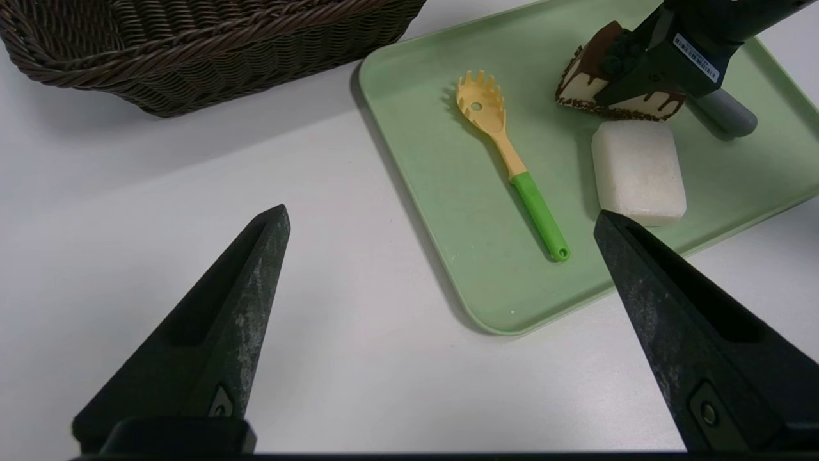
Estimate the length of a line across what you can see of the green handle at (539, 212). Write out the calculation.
True size ≈ 7.6 cm
Edge pixels: (518, 174), (565, 260)
Size in pixels = sqrt((565 - 518)^2 + (260 - 174)^2) = 98 px
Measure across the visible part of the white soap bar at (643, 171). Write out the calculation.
True size ≈ 6.3 cm
Edge pixels: (596, 178), (678, 167)
Size in pixels = sqrt((678 - 596)^2 + (178 - 167)^2) = 83 px
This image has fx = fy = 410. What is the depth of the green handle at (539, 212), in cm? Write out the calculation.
Depth = focal length * true size / size in pixels = 410 * 7.6 / 98 = 31.8 cm
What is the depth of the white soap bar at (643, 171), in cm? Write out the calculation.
Depth = focal length * true size / size in pixels = 410 * 6.3 / 83 = 31.1 cm
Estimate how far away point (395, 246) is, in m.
0.317
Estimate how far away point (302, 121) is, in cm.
34.6
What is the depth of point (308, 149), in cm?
33.8
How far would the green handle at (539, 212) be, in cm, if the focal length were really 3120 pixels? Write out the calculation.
Depth = focal length * true size / size in pixels = 3120 * 7.6 / 98 = 242.0 cm
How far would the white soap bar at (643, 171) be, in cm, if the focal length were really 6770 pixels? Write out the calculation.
Depth = focal length * true size / size in pixels = 6770 * 6.3 / 83 = 513.9 cm
